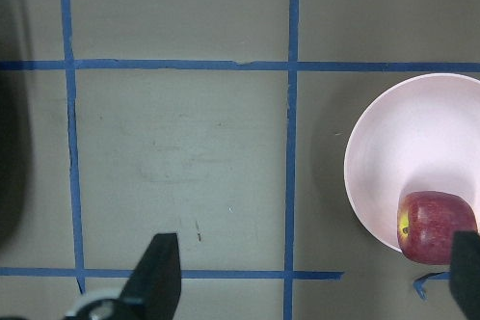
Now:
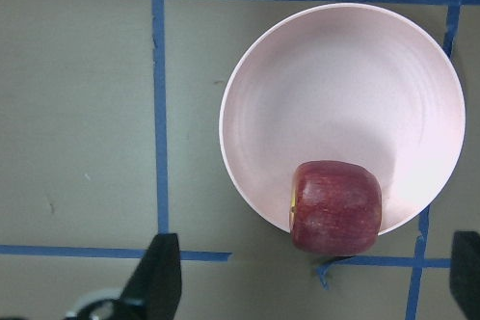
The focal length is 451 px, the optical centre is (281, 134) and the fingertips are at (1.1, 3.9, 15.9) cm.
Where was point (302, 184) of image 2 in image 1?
[416, 208]
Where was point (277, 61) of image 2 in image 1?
[384, 116]
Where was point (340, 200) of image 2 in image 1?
[448, 218]
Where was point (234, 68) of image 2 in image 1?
[355, 123]
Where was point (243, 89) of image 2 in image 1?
[360, 138]
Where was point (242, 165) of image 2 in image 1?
[359, 196]
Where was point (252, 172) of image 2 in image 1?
[367, 201]
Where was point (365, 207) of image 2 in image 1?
[466, 224]
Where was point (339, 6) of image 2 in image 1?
[434, 75]
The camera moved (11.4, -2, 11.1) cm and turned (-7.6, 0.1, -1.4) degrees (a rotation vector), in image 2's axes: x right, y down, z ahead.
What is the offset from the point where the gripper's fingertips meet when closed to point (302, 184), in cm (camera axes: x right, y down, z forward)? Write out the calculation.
Match in image 1: (416, 208)
Lens distortion: small
Without the rotation = (416, 208) rotated by (7.6, -0.1, 1.4) degrees = (412, 151)
Parallax in x = 412 - 302 = 110 px
Pixels from centre = 412 - 281 = 131 px
Depth = (focal length * move right - pixels from centre * move ahead) / parallax = (451 * 11.4 - 131 * 11.1) / 110 = (5141.4 - 1454.1) / 110 = 3687.3 / 110 = 33.5 cm
Right of the camera = (x - centre x) * depth / focal length = (302 - 281) * 33.5 / 451 = 1.6 cm
Down from the camera = (y - centre y) * depth / focal length = (184 - 134) * 33.5 / 451 = 3.7 cm
From the fingertips = (right, down, depth) - fingertips = (1.6, 3.7, 33.5) - (1.1, 3.9, 15.9) = (0.5, -0.2, 17.6) cm
Would the fingertips close on that exact spot? no
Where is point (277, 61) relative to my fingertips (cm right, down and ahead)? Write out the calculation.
Match in image 1: (384, 116)
Lens distortion: small
Without the rotation = (384, 116) rotated by (7.6, -0.1, 1.4) degrees = (386, 58)
Parallax in x = 386 - 277 = 109 px
Pixels from centre = 386 - 281 = 105 px
Depth = (focal length * move right - pixels from centre * move ahead) / parallax = (451 * 11.4 - 105 * 11.1) / 109 = (5141.4 - 1165.5) / 109 = 3975.9 / 109 = 36.5 cm
Right of the camera = (x - centre x) * depth / focal length = (277 - 281) * 36.5 / 451 = -0.3 cm
Down from the camera = (y - centre y) * depth / focal length = (61 - 134) * 36.5 / 451 = -5.9 cm
From the fingertips = (right, down, depth) - fingertips = (-0.3, -5.9, 36.5) - (1.1, 3.9, 15.9) = (-1.4, -9.8, 20.6) cm
Would the fingertips close on that exact spot? no
